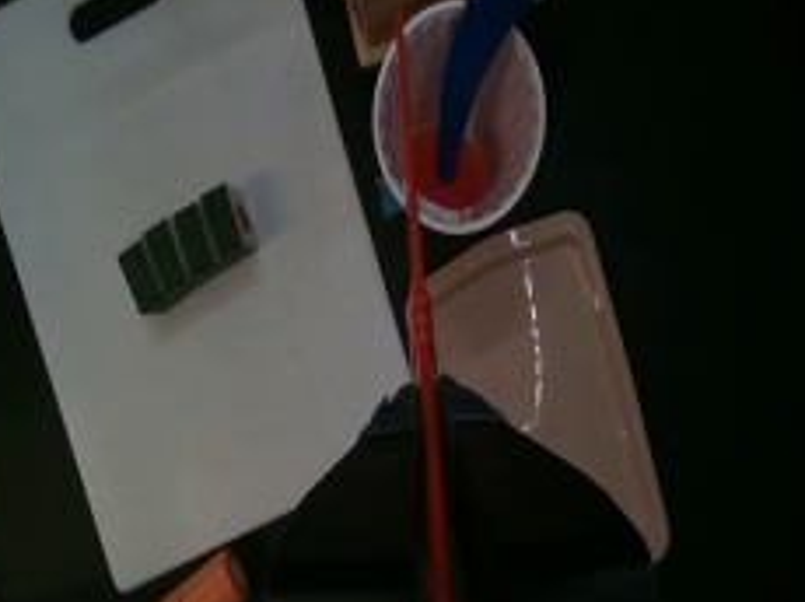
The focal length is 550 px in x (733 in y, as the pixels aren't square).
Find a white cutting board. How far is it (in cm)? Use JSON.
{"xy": [201, 421], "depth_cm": 44.2}
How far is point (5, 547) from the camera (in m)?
0.454
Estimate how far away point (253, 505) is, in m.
0.438
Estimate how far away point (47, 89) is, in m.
0.455
